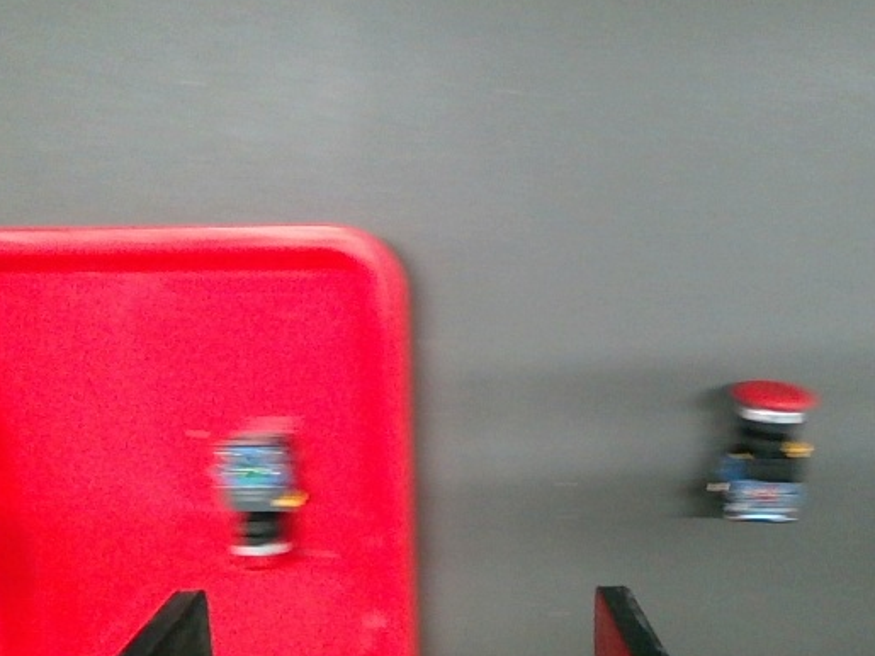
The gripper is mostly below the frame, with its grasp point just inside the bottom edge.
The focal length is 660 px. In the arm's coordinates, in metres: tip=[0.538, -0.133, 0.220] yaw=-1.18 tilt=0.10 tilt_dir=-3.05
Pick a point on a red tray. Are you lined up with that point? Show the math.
Red tray: at (92, 359)
Where the gripper would land: (440, 418)
Gap right in the image ≈ -0.201 m
Gap up in the image ≈ 0.040 m
Image right, in the arm's axes = (cos(yaw), sin(yaw)) = (cos(-1.18), sin(-1.18)) = (0.381, -0.925)
Image up, in the arm's axes = (-sin(yaw), cos(yaw)) = (0.925, 0.381)
Move = gap right × image right + gap up × image up = -0.201 × (0.381, -0.925) + 0.040 × (0.925, 0.381) = (-0.040, 0.201) m
Target = tip + move = (0.538, -0.133) + (-0.040, 0.201) = (0.498, 0.068) m
Length of the move = √((-0.040)² + 0.201²) = 0.205 m
Lined up (within 0.02 m)? 0.205 ≥ 0.02, so no
